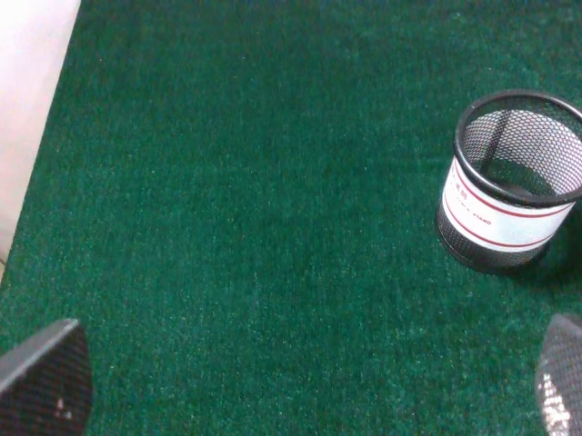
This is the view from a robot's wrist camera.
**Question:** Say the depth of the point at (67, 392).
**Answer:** around 11.2 cm

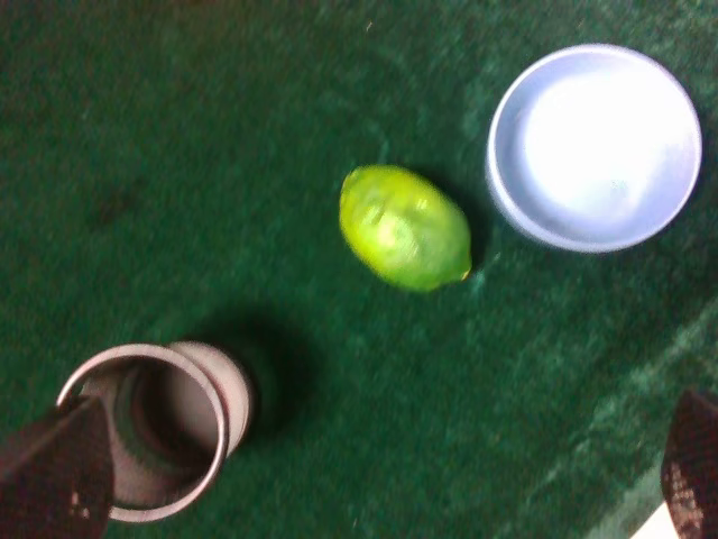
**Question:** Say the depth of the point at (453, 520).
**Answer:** around 42.9 cm

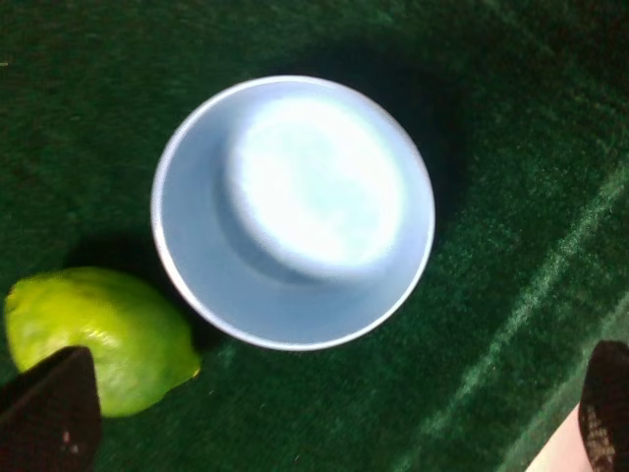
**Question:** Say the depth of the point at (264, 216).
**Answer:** around 28.6 cm

